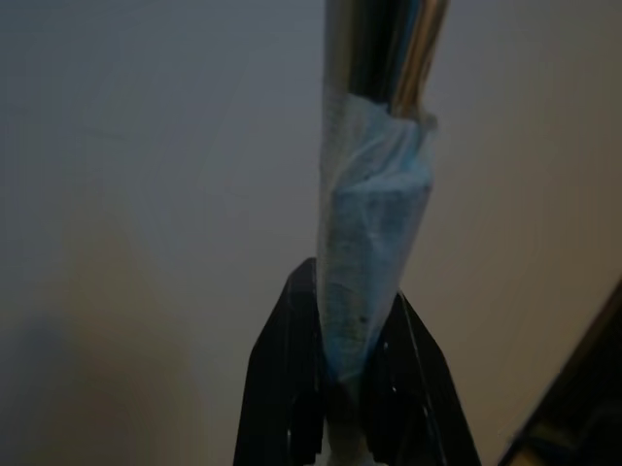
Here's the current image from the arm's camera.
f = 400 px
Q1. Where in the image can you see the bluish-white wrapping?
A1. (374, 253)

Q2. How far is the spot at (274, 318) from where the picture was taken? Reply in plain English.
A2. As far as I can tell, the spot at (274, 318) is 2.9 inches from the camera.

